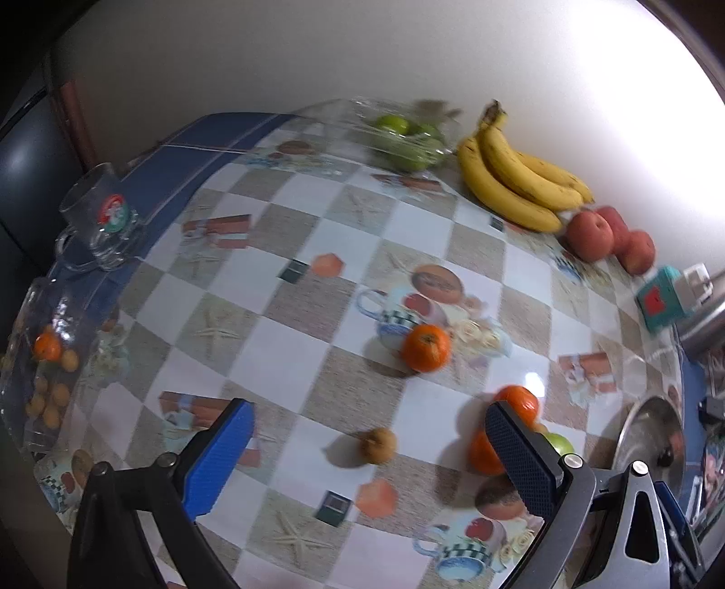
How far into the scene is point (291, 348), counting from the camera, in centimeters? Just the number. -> 21.7
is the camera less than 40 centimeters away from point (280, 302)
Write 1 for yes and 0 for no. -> 1
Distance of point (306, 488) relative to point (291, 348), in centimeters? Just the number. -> 11.0
